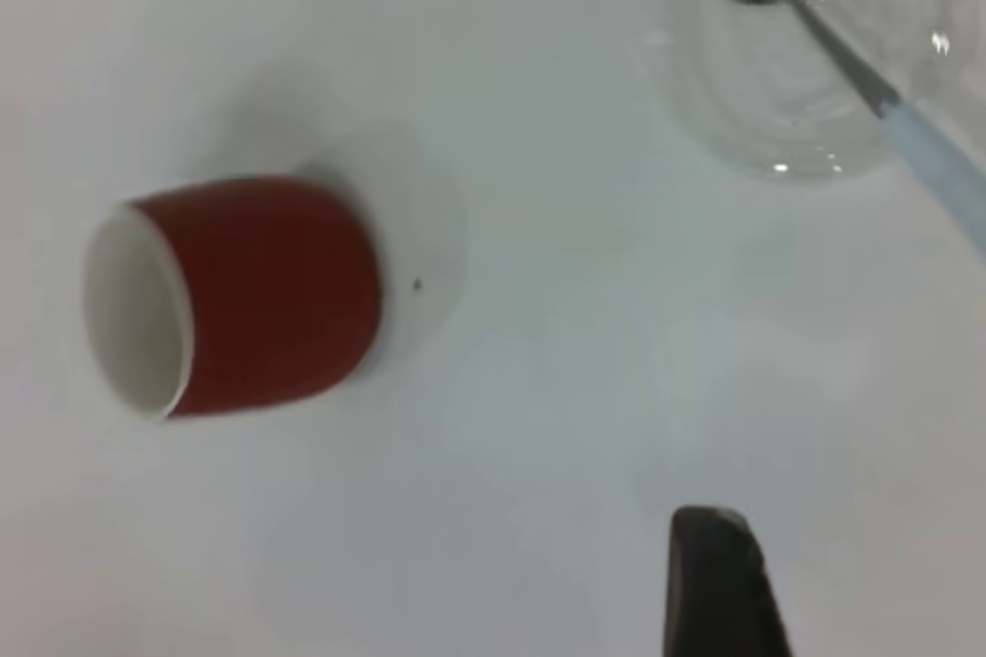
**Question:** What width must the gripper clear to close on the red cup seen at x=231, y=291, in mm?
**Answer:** 113 mm

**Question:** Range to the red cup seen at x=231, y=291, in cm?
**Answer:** 39.7 cm

